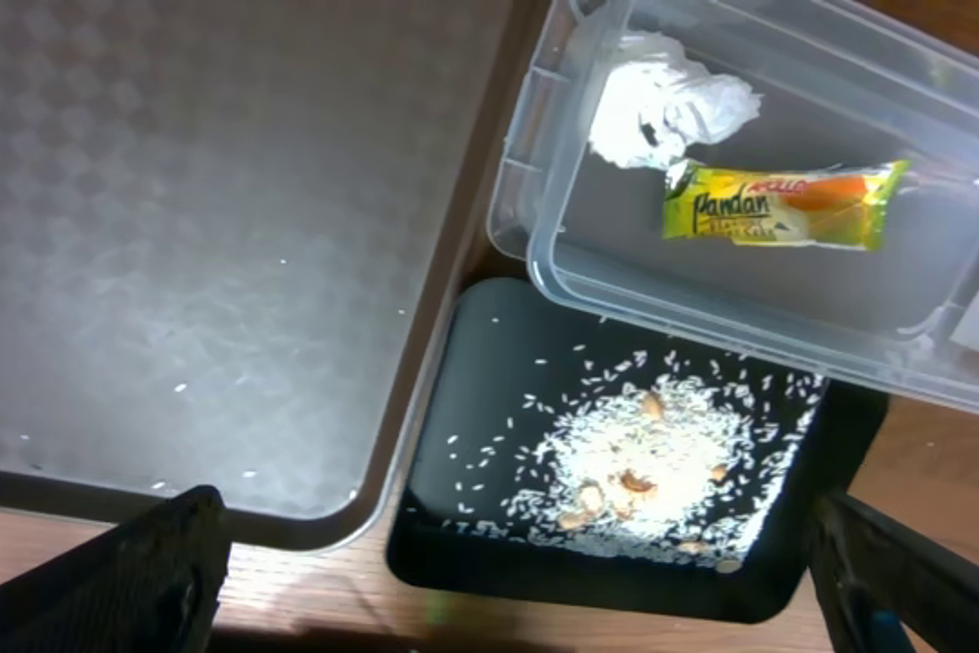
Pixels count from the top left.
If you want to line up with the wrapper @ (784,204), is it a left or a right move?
right
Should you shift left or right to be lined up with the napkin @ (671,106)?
right
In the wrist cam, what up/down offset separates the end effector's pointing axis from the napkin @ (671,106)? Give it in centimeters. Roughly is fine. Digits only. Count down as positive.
-5
